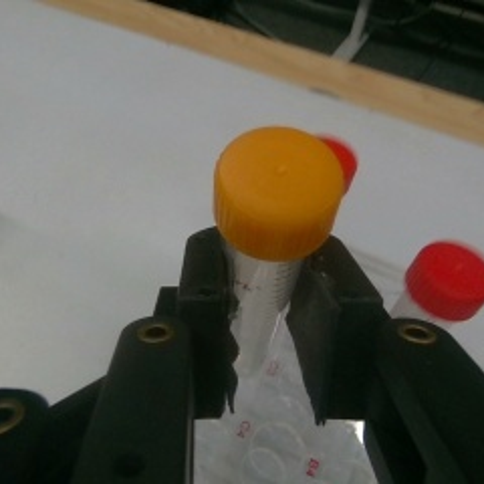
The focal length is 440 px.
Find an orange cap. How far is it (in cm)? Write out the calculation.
Location: (279, 172)
Edge pixels: (279, 128), (279, 259)
Size in pixels = 259 − 128 = 131 px
Actual size ≈ 1.8 cm
Depth = focal length × actual size / size in pixels = 440 × 1.8 / 131 = 6.0 cm
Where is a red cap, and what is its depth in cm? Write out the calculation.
Location: (448, 277)
Edge pixels: (430, 311), (471, 249)
Size in pixels = √((471 − 430)² + (311 − 249)²) = 74 px
Actual size ≈ 2.1 cm
Depth = focal length × actual size / size in pixels = 440 × 2.1 / 74 = 12.5 cm
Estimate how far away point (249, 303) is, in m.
0.088
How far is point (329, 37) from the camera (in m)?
1.642
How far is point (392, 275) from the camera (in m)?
0.265
